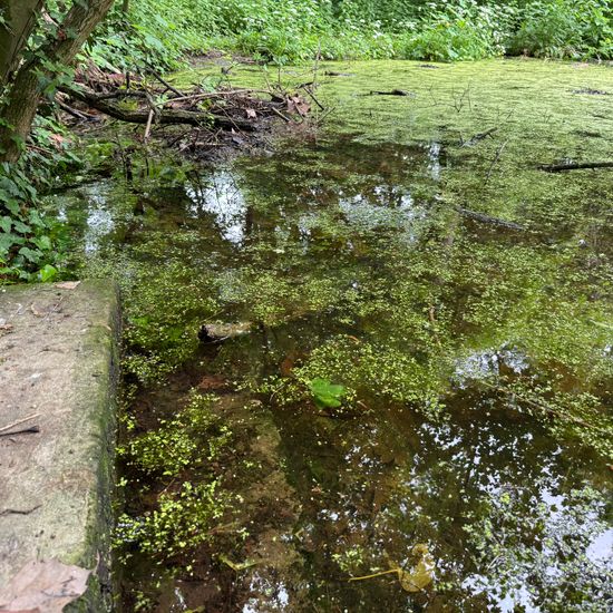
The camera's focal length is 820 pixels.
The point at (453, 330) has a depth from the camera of 3.4 m.
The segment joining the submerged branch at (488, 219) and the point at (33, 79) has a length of 2.3 m.
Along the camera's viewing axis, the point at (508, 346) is 3.3 m out.
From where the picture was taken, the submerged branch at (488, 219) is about 4.3 m away.
